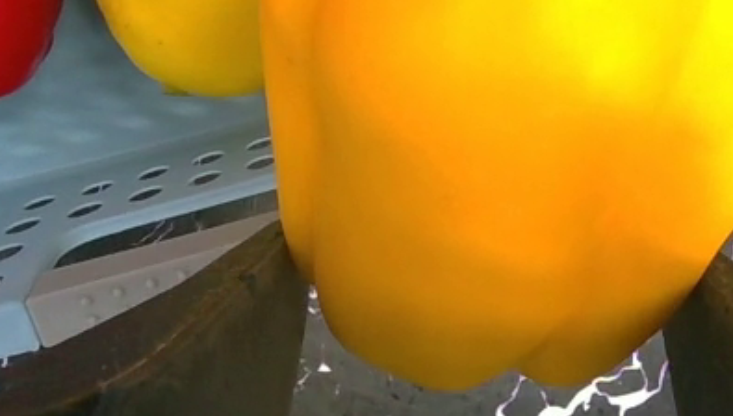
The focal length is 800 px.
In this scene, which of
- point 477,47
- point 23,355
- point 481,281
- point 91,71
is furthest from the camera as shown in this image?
point 91,71

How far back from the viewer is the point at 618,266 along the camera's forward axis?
0.111 metres

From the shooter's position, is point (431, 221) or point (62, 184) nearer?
point (431, 221)

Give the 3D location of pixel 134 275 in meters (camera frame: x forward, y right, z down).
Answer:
(0.170, -0.045, 0.013)

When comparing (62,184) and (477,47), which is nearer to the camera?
(477,47)

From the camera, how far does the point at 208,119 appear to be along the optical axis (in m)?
0.240

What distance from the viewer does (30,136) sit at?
239 mm

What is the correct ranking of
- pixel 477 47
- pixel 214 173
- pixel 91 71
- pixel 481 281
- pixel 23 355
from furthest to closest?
pixel 91 71
pixel 214 173
pixel 23 355
pixel 481 281
pixel 477 47

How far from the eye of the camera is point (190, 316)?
0.105 meters

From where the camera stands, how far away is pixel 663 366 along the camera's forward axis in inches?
11.41

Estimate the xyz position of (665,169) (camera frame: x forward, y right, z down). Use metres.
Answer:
(0.100, 0.039, -0.005)

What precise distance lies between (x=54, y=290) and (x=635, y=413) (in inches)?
8.42

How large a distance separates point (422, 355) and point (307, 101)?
43 mm

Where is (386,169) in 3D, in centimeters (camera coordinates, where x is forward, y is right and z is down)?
(10.3, 0.3, -0.5)

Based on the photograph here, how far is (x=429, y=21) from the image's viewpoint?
9.1 centimetres

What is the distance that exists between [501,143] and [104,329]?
0.171ft

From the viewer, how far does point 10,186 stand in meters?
0.240

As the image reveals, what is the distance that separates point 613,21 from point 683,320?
0.205 feet

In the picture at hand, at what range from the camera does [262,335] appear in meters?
0.126

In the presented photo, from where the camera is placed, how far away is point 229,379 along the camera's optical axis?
11.1cm

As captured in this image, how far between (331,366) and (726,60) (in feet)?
0.672

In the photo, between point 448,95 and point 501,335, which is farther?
point 501,335

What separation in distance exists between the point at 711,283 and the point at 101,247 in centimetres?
14.5
